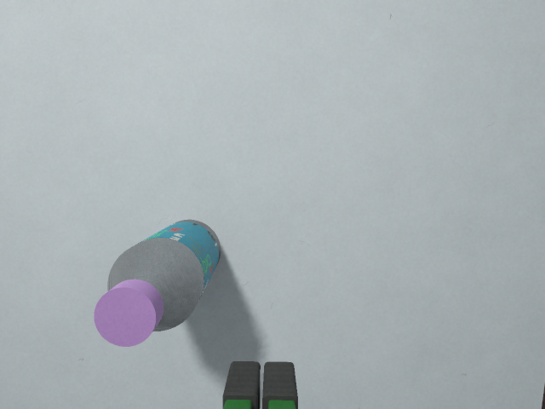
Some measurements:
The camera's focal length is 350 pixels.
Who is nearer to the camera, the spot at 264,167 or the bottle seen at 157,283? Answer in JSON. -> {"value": "bottle seen at 157,283"}
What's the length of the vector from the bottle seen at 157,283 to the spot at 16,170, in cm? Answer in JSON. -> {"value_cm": 21.3}
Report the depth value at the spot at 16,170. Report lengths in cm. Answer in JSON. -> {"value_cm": 30.6}
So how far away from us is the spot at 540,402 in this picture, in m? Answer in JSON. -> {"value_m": 0.337}
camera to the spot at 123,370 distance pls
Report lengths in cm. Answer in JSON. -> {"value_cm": 32.5}
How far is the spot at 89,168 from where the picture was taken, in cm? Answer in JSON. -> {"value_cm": 30.7}
